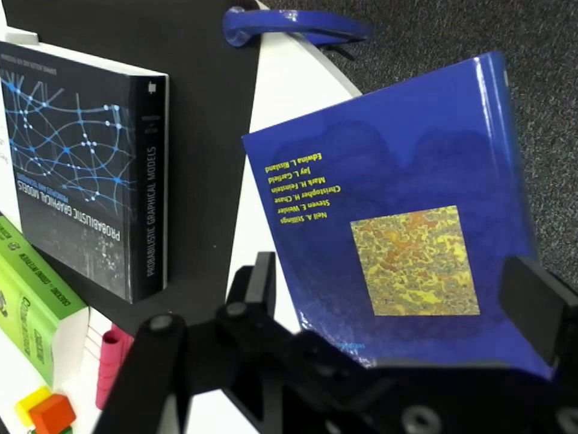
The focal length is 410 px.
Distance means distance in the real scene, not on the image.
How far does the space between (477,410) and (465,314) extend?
0.207 meters

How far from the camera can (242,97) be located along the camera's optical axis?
14.03 inches

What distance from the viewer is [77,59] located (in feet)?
1.350

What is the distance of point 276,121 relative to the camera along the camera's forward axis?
34.6 centimetres

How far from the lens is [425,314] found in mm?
281

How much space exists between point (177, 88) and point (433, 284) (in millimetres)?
287

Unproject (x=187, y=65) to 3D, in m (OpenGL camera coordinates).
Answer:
(-0.091, 0.137, -0.377)

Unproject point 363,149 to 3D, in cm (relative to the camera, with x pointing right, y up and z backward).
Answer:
(5.0, 4.5, -27.1)

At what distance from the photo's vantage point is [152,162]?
1.329 feet

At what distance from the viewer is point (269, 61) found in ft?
1.095

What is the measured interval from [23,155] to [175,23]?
252 millimetres

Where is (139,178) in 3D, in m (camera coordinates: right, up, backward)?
(-0.141, 0.037, -0.399)

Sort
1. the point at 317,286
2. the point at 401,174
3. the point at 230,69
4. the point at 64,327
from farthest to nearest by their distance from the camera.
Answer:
the point at 64,327
the point at 230,69
the point at 317,286
the point at 401,174

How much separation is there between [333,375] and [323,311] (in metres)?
0.248

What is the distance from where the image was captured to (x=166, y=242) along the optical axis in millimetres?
461

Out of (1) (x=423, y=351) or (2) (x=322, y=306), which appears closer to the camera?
(1) (x=423, y=351)

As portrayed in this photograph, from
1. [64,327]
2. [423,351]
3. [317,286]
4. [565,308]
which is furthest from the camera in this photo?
[64,327]

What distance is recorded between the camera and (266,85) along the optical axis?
341 millimetres

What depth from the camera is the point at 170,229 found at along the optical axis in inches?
18.02

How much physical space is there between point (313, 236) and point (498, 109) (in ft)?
0.498

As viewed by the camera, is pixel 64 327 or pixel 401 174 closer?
pixel 401 174

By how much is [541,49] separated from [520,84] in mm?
76

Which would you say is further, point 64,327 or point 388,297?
point 64,327
